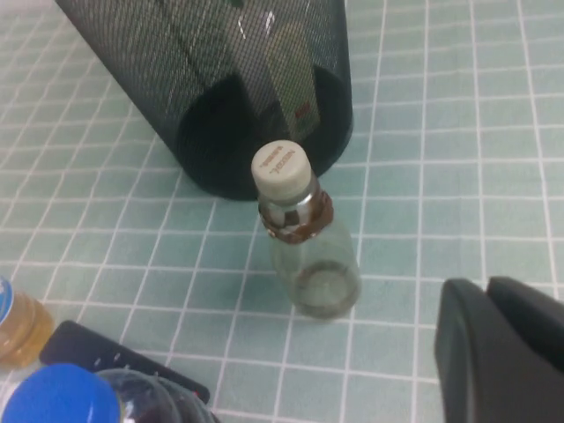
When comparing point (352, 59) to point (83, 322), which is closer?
point (83, 322)

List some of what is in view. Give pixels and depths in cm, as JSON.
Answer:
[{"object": "small bottle", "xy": [304, 247], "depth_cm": 33.5}]

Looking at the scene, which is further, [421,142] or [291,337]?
[421,142]

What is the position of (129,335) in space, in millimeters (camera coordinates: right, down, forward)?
(-132, 98, 468)

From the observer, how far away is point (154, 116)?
474mm

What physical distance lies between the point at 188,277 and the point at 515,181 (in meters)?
0.294

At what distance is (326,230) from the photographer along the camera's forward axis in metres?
0.335

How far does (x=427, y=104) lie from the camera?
52.5 cm

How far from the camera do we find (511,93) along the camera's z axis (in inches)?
19.85

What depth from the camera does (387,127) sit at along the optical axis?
0.522m

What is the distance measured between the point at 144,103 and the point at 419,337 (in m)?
0.293

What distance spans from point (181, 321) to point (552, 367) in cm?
40.6

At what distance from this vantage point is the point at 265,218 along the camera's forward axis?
32.7 cm

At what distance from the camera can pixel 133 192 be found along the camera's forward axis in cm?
58.0

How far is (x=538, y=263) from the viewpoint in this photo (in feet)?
1.307

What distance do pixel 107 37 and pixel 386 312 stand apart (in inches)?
11.58

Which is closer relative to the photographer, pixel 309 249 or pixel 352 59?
pixel 309 249

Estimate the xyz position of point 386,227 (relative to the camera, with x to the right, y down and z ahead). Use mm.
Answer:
(90, 4, 455)
